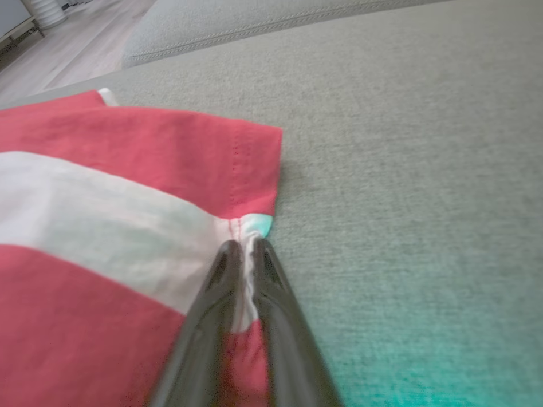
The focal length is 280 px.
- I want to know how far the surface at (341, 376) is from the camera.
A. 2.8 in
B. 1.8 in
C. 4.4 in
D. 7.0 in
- A.
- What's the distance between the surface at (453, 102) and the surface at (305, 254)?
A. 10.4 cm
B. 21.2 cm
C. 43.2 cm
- A.
